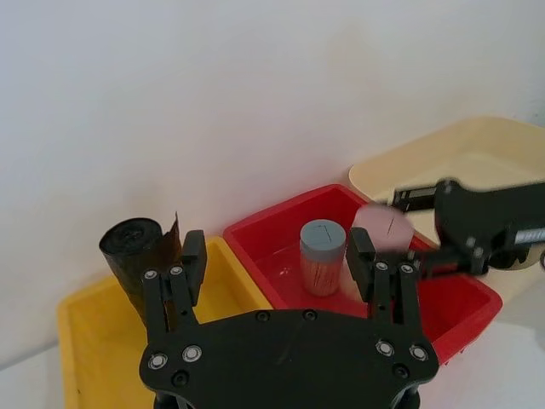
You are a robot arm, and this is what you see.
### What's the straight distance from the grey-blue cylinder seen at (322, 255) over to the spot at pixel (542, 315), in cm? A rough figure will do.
26 centimeters.

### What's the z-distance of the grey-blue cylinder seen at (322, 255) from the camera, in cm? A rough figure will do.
36 centimeters.

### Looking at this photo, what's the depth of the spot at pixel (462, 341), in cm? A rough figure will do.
29 centimeters.

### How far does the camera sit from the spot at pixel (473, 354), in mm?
340 millimeters.

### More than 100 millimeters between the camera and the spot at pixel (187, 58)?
Yes.

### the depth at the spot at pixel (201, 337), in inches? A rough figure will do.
4 inches.

